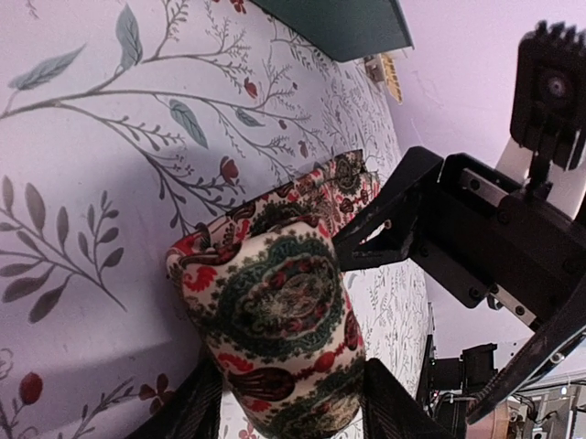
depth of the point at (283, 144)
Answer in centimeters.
17.1

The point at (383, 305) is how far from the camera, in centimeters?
29.4

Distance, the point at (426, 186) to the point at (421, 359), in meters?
0.463

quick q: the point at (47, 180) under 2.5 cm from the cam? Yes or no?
no

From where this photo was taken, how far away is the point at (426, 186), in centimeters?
14.7

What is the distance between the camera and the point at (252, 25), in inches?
6.4

